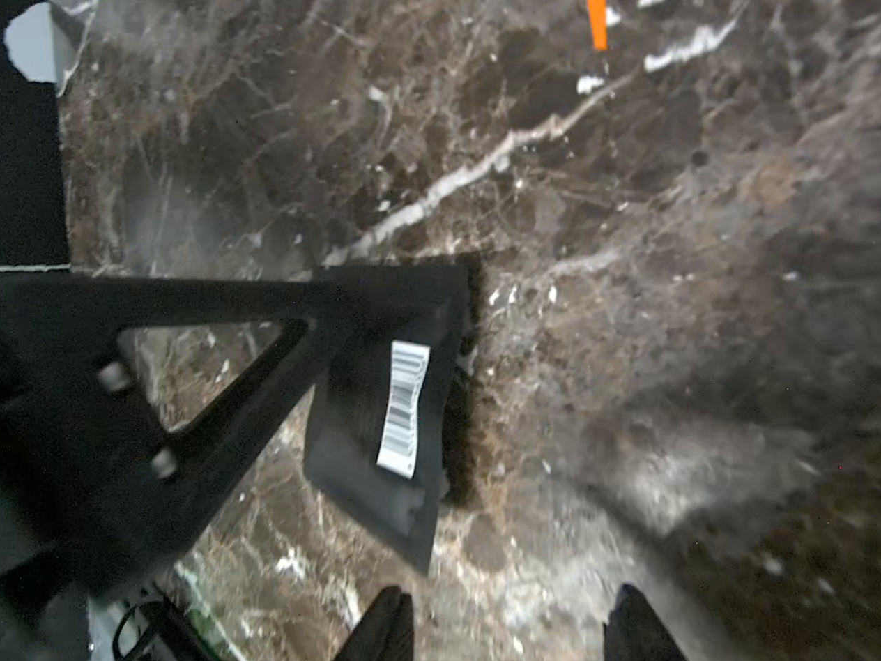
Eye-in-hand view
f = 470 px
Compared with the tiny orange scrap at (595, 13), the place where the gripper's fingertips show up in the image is lower.
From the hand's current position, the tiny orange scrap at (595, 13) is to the right.
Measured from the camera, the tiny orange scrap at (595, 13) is 11 cm away.
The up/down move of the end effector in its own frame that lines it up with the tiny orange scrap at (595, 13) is 10 cm up.
